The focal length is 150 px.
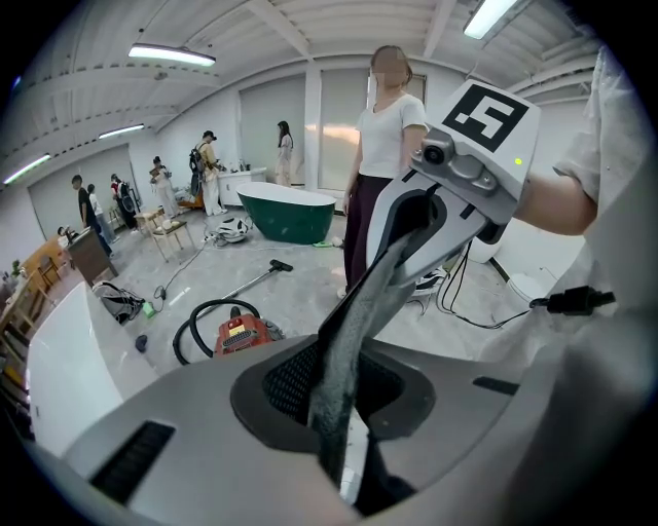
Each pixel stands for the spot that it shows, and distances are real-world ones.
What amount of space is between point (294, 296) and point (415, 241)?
119.8cm

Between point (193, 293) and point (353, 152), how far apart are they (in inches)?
116.40

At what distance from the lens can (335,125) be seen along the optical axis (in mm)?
2109

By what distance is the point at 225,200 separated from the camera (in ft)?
9.36

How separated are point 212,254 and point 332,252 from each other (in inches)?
58.51

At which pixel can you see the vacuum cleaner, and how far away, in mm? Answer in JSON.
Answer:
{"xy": [238, 335], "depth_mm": 469}

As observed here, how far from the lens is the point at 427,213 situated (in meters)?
0.14

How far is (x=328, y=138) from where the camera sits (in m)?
2.25

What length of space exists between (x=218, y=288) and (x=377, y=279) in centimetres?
154.6

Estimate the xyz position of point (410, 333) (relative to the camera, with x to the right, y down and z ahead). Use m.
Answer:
(0.598, 0.518, 0.982)

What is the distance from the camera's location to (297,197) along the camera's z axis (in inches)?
75.28

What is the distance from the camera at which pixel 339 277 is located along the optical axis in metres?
1.44

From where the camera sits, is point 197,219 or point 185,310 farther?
point 197,219

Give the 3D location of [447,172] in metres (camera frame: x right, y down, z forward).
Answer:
(0.100, -0.075, 0.100)

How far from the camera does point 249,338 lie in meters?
0.49

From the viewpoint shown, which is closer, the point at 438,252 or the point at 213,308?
the point at 438,252

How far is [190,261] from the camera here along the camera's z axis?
1.52m

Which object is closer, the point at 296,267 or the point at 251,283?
the point at 251,283
